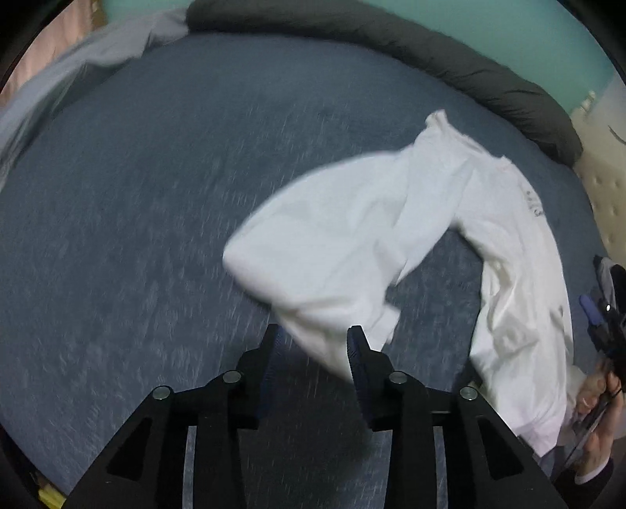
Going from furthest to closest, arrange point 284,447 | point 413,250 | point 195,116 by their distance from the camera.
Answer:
1. point 195,116
2. point 413,250
3. point 284,447

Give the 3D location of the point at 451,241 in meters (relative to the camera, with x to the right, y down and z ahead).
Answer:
(0.169, -0.029, 0.260)

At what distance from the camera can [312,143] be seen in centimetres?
28.2

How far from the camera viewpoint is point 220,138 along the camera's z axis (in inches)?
10.20

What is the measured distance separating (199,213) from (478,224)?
340 mm

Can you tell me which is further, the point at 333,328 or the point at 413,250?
the point at 413,250

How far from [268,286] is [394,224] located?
13.7cm

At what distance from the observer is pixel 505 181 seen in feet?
1.124

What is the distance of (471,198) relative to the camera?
0.293 metres

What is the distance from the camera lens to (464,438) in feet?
0.157

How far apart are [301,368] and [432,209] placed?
21.9cm

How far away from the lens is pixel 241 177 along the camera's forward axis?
23.9 cm

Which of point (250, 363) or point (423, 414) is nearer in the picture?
point (423, 414)

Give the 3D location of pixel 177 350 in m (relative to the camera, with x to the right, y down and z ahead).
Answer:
(-0.107, 0.067, 0.161)

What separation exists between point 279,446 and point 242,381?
0.389ft

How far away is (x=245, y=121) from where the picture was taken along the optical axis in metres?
0.281

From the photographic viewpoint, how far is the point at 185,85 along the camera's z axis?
1.009 ft
